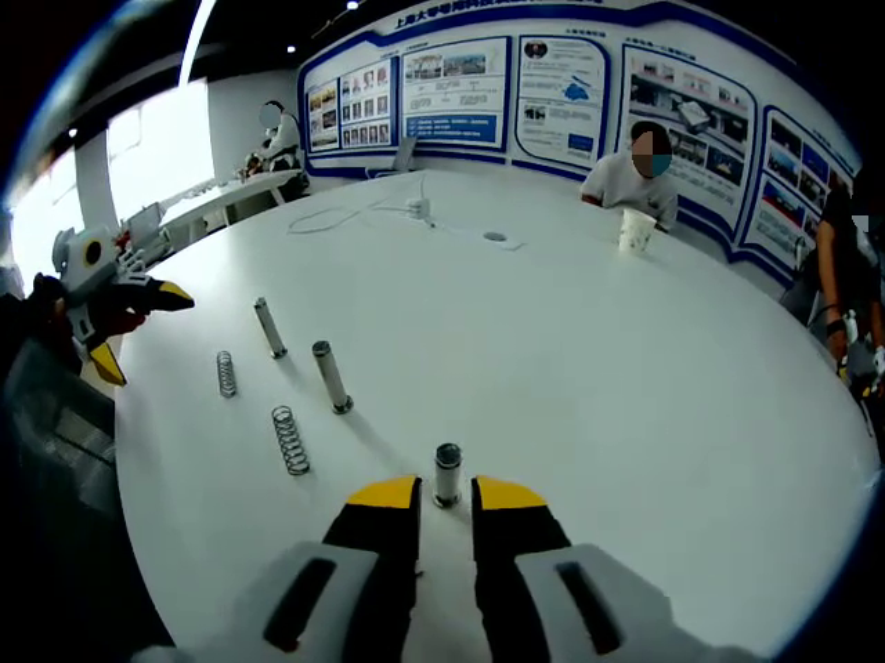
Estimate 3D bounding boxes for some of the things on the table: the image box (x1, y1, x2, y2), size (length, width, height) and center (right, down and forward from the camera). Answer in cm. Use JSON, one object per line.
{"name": "metal pin", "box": [433, 443, 462, 508], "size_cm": [1.3, 1.2, 5.9], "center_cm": [0.2, 7.4, 12.8]}
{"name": "metal pin", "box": [313, 340, 354, 414], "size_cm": [1.3, 1.0, 5.8], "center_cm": [-7.1, 3.3, 17.9]}

